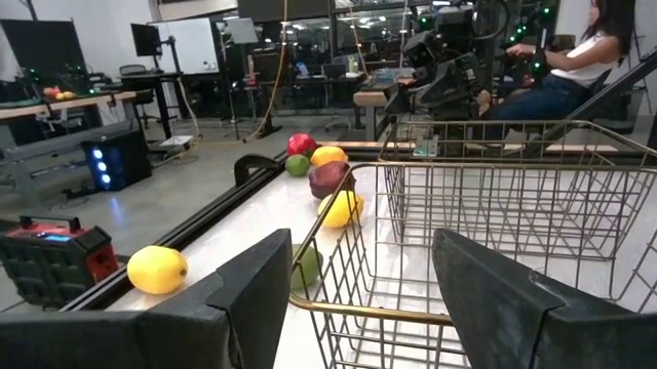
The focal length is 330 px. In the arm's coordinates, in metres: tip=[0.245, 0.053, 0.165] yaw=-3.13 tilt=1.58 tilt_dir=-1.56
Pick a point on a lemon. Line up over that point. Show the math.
Lemon: at (156, 264)
Where the gripper would land: below the picture
Gap right in the picture ~ -0.203 m
Gap up in the picture ~ 0.203 m
Picture right, in the arm's axes = (cos(yaw), sin(yaw)) = (cos(-3.13), sin(-3.13)) = (-1.000, -0.012)
Picture up, in the arm's axes = (-sin(yaw), cos(yaw)) = (0.012, -1.000)
Move = gap right * picture right + gap up * picture up = -0.203 * (-1.000, -0.012) + 0.203 * (0.012, -1.000) = (0.205, -0.201) m
Goal = tip + move = (0.245, 0.053) + (0.205, -0.201) = (0.450, -0.148) m
Distance to move = sqrt(0.205**2 + (-0.201)**2) = 0.287 m
Lined up before the move (within 0.02 m)? 0.287 >= 0.02, so no
